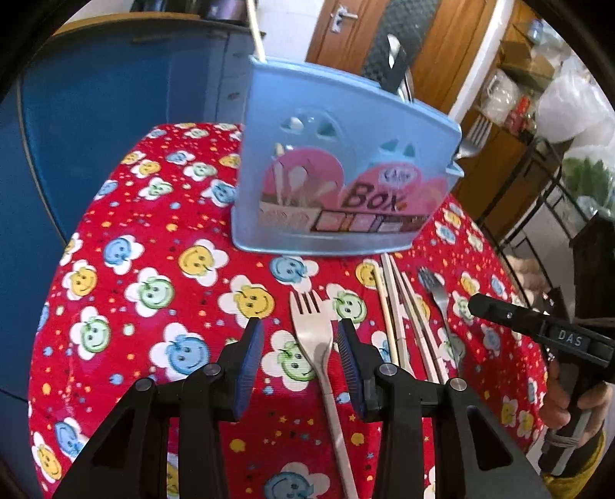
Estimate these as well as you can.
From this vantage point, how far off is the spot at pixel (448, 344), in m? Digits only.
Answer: 0.18
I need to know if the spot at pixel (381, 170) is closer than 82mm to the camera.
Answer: No
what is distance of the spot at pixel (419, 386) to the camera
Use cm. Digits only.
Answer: 7
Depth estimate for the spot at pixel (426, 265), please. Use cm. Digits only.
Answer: 24
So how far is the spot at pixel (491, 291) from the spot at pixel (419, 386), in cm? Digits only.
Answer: 28
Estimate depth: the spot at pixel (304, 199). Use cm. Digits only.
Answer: 16
